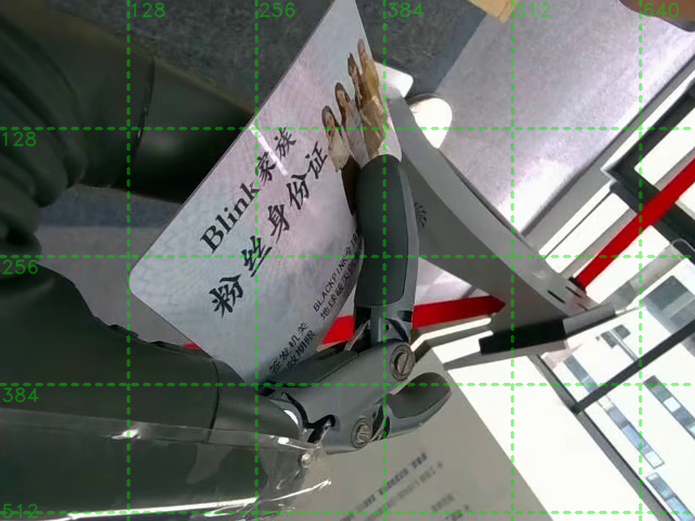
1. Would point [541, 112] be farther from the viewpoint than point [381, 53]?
Yes
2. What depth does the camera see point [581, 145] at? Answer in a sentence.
The depth is 9.1ft.
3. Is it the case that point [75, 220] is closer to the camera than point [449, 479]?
Yes
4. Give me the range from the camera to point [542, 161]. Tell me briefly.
Estimated at 8.7ft.
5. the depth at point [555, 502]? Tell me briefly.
About 8.2ft.
